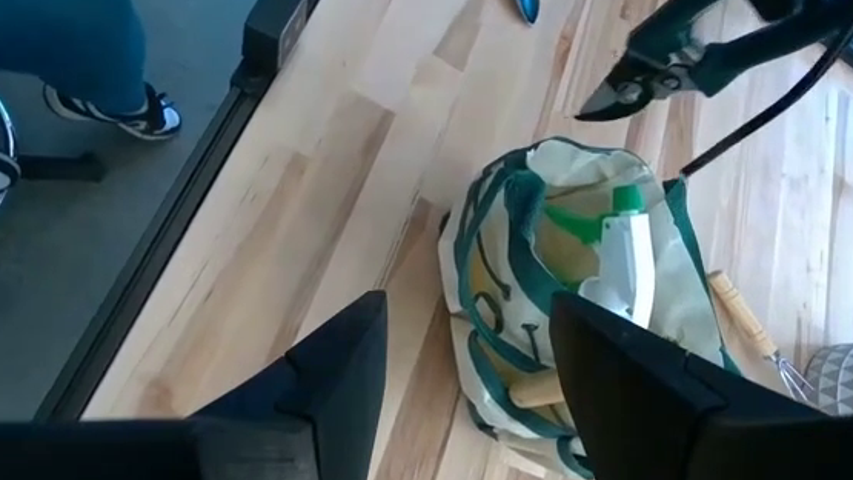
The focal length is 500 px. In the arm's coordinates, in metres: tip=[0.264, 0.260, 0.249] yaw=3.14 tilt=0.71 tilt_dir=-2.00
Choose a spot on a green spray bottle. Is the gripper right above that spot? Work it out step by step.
Green spray bottle: at (623, 239)
Going straight down, the gripper lands at: (318, 346)
Offset right in the picture ≈ 0.137 m
Offset up in the picture ≈ 0.053 m
Picture right, in the arm's axes = (cos(yaw), sin(yaw)) = (cos(3.14), sin(3.14)) = (-1.000, 0.002)
Picture up, in the arm's axes = (-sin(yaw), cos(yaw)) = (-0.002, -1.000)
Move = offset right × picture right + offset up × picture up = 0.137 × (-1.000, 0.002) + 0.053 × (-0.002, -1.000) = (-0.137, -0.053) m
Target = tip + move = (0.264, 0.260) + (-0.137, -0.053) = (0.127, 0.207) m
Length of the move = √((-0.137)² + (-0.053)²) = 0.147 m
Lined up (within 0.02 m)? 0.147 ≥ 0.02, so no
